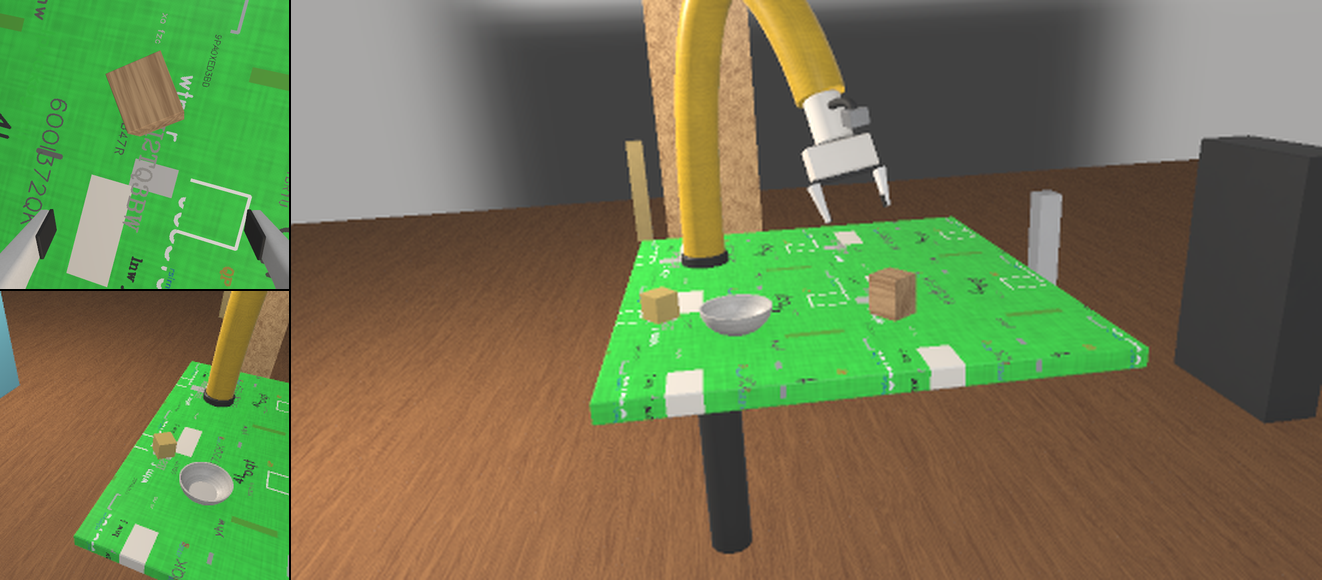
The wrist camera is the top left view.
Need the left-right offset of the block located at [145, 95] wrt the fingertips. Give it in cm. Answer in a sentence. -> The off-center distance of the block located at [145, 95] from the gripper centerline is 0.3 centimeters left.
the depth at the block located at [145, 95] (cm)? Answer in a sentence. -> Measured from the camera, the block located at [145, 95] is 21.3 centimeters away.
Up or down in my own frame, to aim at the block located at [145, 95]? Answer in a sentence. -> Going by the hand-eye camera, the hand must shift toward the block located at [145, 95] up.
